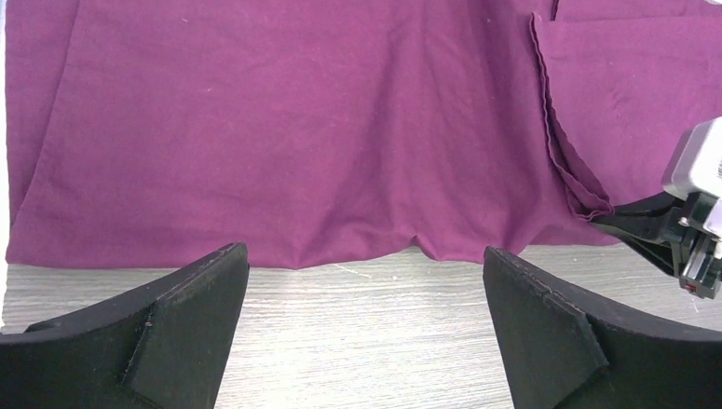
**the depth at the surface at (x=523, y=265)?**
Approx. 117 mm.

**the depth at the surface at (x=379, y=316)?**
Approx. 364 mm.

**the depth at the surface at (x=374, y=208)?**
Approx. 346 mm.

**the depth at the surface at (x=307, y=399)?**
Approx. 335 mm.

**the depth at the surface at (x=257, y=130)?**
Approx. 348 mm.

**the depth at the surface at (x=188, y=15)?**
Approx. 341 mm.

